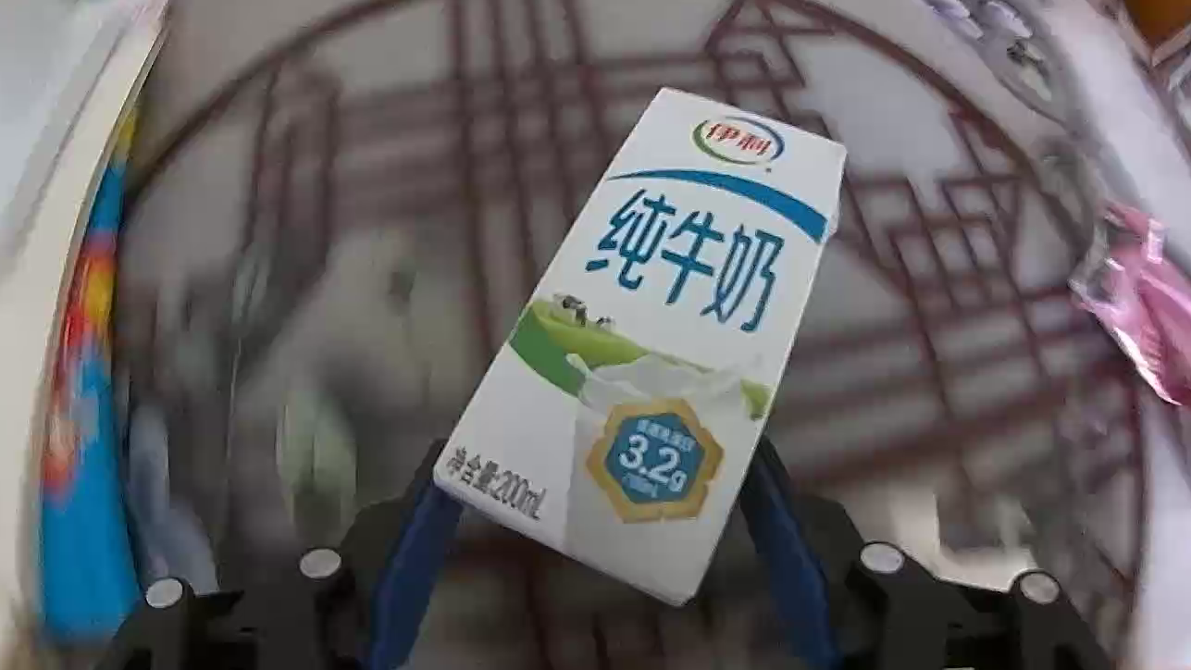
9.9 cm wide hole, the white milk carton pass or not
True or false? True.
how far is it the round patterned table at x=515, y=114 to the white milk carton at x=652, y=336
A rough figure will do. 11 cm.
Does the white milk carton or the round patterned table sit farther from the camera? The round patterned table.
